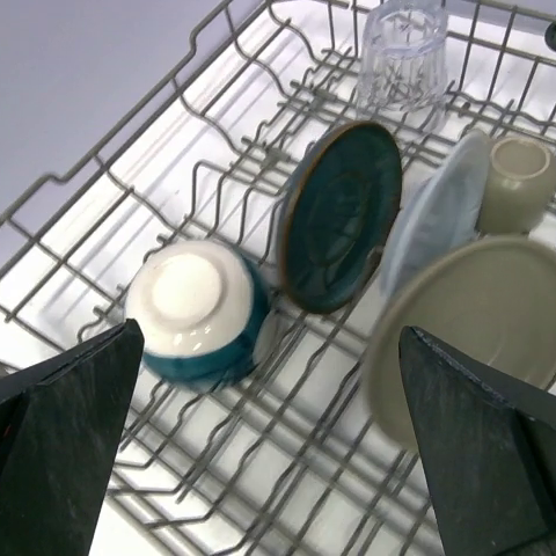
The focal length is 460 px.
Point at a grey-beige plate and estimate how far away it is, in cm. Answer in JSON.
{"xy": [498, 298], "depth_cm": 26.0}
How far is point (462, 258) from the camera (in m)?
0.232
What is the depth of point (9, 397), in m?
0.085
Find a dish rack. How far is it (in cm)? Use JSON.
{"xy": [273, 463], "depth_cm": 31.7}
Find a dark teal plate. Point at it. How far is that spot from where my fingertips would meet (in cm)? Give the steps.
Where the fingertips would meet: pixel (268, 335), depth ≈ 14.9 cm
Dark teal plate: pixel (341, 203), depth ≈ 31.8 cm
Ahead = object depth - fingertip depth = 31.8 - 14.9 = 16.9 cm
Right of the fingertips ≈ 4.4 cm
Down from the fingertips ≈ -7.2 cm
Distance = sqrt(ahead^2 + right^2 + down^2) = sqrt(16.9^2 + 4.4^2 + (-7.2)^2) = 18.9 cm
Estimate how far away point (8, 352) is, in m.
0.393
